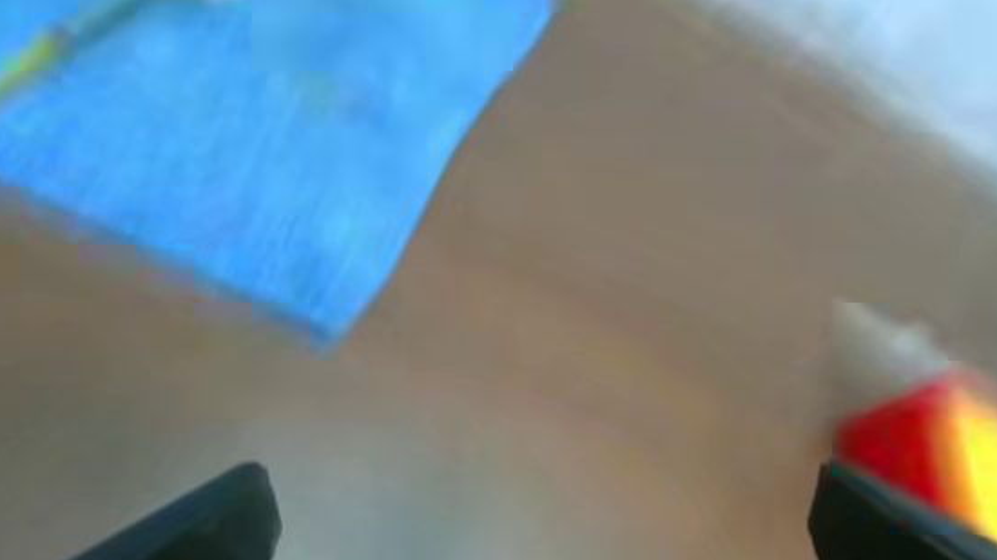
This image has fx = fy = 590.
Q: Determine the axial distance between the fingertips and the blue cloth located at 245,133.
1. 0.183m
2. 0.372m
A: 1. 0.183m
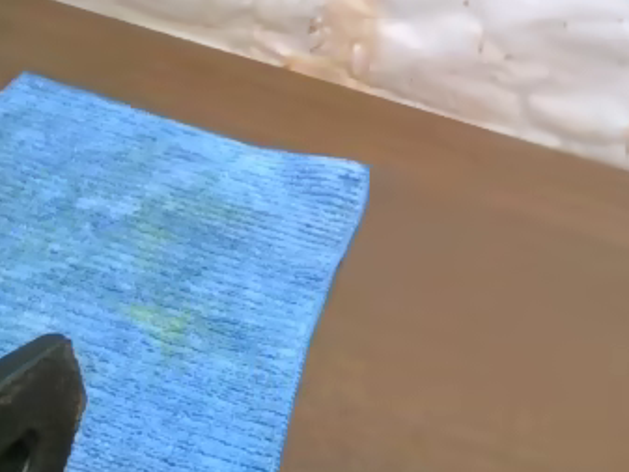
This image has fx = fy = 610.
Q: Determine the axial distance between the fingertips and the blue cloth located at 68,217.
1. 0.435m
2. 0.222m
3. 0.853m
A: 2. 0.222m
